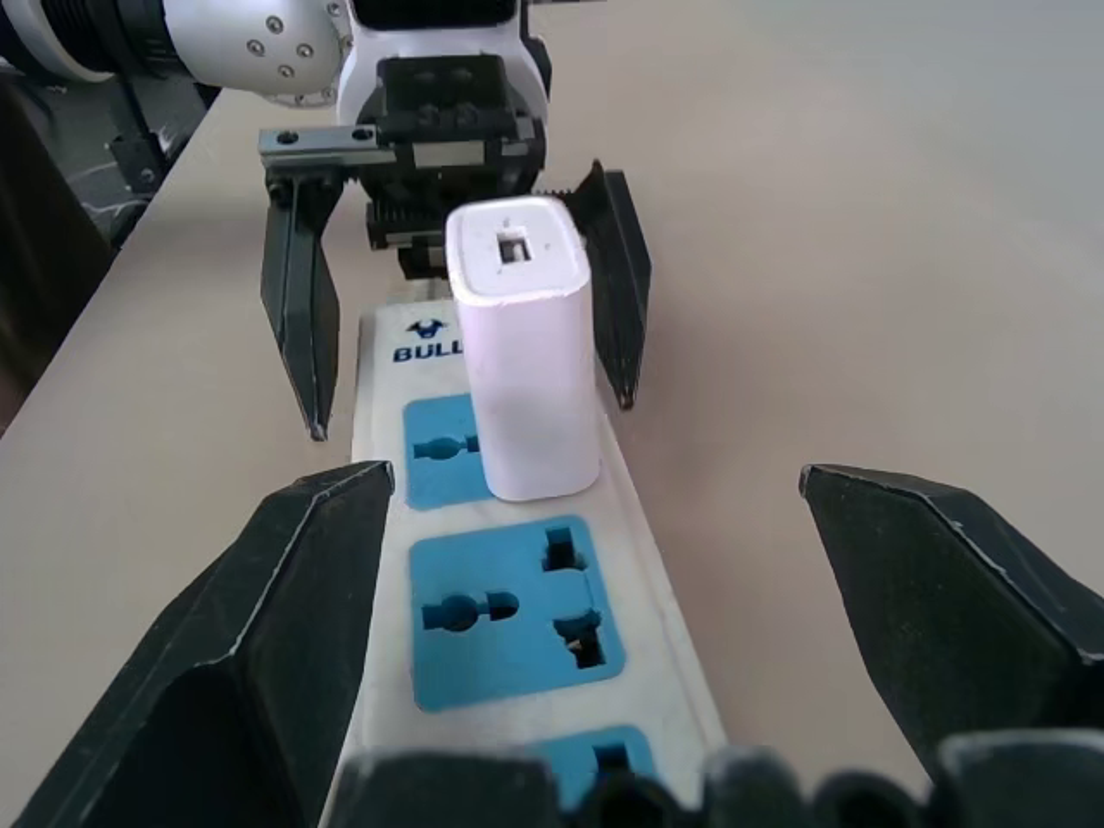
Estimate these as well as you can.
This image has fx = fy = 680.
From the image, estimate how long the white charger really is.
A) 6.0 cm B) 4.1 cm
A)
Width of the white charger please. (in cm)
2.3 cm.
